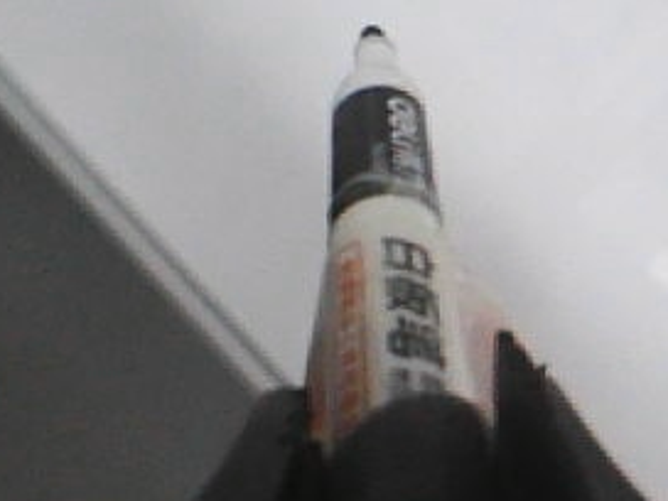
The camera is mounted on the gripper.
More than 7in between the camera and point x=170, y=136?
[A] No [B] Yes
B

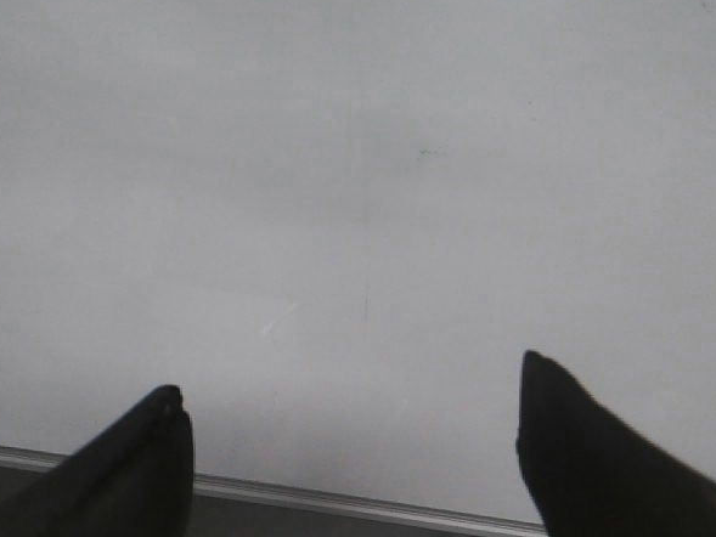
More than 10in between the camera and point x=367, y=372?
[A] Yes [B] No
A

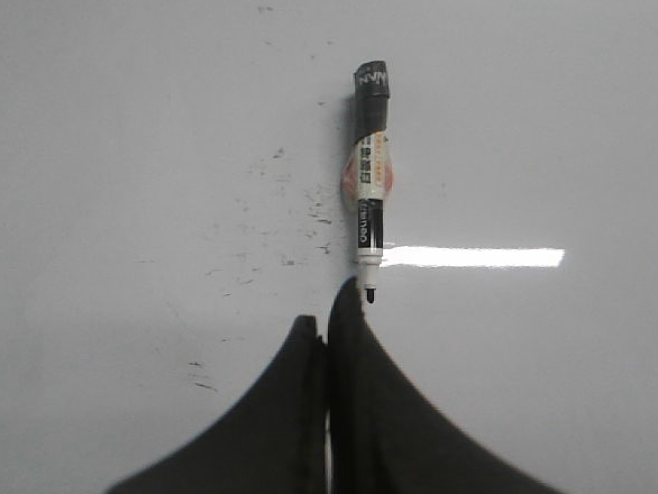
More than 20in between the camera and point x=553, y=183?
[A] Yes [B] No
B

